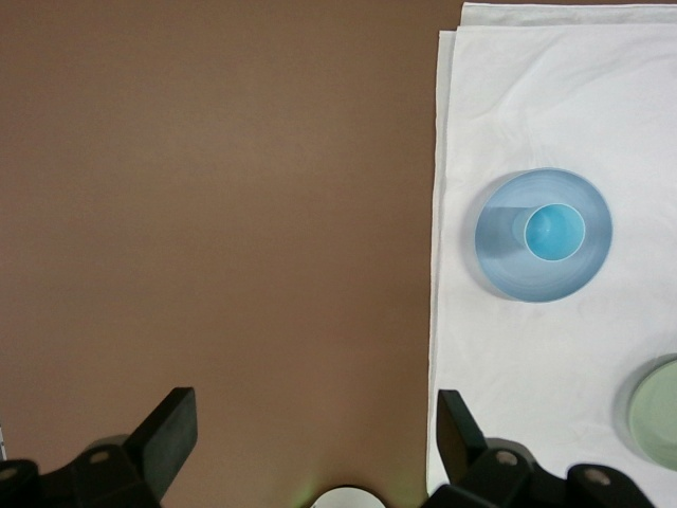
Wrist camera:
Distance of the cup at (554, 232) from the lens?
22.8in
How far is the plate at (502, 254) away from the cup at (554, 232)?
3.0in
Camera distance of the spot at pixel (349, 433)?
27.4in
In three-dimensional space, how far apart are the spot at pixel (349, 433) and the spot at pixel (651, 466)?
19.4in
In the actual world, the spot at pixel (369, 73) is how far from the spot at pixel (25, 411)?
32.5in
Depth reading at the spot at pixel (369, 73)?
23.3in
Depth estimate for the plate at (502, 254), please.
24.3in
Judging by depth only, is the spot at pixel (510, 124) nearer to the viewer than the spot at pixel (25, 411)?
yes
